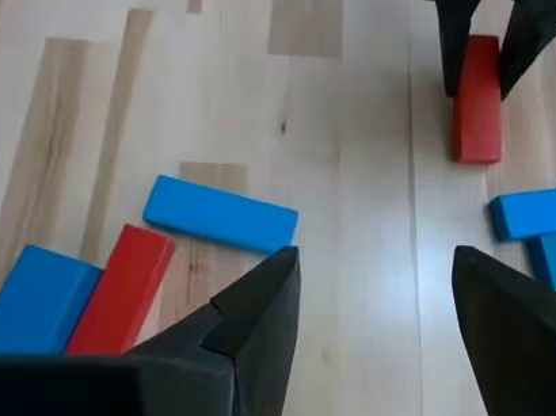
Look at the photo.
- If you're looking at the blue block at pixel (33, 317) in the image and want to look at the small red block at pixel (476, 102) next, which way do you shift your gaze, left or right?
- right
- After exchanging the two side halves of this picture, would the left half contain the small red block at pixel (476, 102)?
- yes
